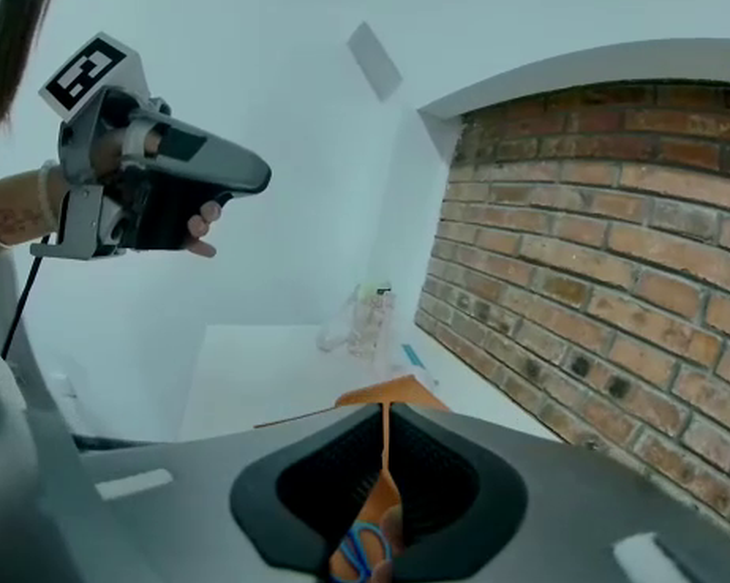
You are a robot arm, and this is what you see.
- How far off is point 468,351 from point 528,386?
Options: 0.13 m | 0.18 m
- 0.18 m
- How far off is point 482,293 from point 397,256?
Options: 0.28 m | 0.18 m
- 0.28 m
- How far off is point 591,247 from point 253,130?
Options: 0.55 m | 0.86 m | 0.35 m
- 0.86 m
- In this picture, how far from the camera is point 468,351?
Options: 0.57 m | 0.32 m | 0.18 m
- 0.57 m
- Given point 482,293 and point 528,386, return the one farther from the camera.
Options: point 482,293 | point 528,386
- point 482,293
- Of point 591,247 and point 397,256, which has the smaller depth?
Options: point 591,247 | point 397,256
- point 591,247
